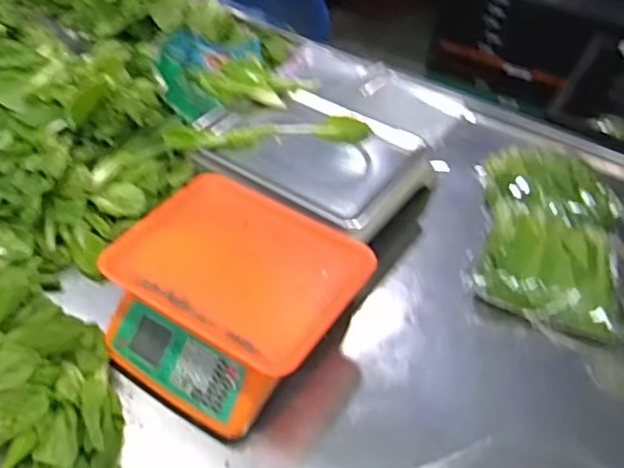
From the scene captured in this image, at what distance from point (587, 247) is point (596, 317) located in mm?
101

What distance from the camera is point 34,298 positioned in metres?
0.794

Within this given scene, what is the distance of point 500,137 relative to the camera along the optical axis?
3.374ft

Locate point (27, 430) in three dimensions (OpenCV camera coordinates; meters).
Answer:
(-0.319, 0.219, 0.684)

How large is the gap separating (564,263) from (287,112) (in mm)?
483

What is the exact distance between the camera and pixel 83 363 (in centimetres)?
76.6

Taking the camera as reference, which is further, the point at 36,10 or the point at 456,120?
the point at 36,10

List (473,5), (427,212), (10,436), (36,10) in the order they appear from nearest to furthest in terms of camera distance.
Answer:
(10,436) < (427,212) < (36,10) < (473,5)

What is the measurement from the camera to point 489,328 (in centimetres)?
83.3

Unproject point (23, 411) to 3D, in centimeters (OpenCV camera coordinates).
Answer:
(-32.3, 19.9, 68.7)

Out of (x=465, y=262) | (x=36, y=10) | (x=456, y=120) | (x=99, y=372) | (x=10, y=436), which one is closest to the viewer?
(x=10, y=436)

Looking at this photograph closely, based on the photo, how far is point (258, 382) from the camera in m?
0.700

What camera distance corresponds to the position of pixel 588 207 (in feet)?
2.908

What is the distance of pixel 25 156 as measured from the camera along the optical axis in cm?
87.6

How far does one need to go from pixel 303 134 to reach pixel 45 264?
1.382 ft

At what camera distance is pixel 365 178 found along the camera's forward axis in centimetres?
89.4

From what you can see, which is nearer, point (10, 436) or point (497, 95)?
point (10, 436)

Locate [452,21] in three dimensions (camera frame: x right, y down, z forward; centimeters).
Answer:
(37.3, -56.5, 162.6)

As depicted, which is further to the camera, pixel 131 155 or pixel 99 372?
pixel 131 155

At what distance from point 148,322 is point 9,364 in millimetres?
159

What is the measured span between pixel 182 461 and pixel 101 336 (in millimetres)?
192

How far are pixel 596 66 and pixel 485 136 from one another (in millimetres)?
382

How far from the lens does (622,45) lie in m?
1.229
